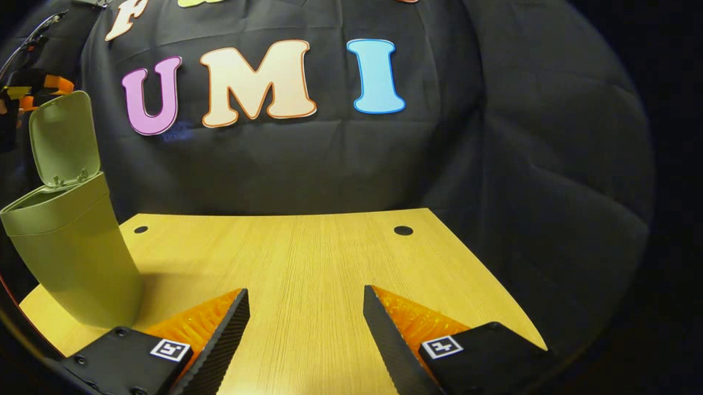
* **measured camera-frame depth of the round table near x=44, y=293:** Can't see any round table.
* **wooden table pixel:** x=308, y=262
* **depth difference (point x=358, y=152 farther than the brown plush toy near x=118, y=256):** Not in view.
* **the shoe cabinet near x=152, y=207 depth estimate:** Not in the image.
